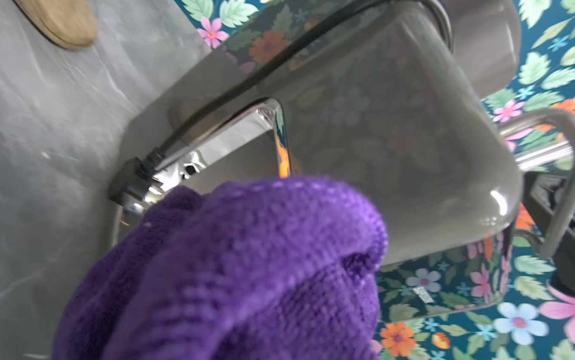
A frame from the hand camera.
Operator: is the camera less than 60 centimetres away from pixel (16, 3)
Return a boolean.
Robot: True
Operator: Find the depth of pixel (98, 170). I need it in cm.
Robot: About 25.7 centimetres.
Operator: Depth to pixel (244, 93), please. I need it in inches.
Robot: About 7.5 inches.
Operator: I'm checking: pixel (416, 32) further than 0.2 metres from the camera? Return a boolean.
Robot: False
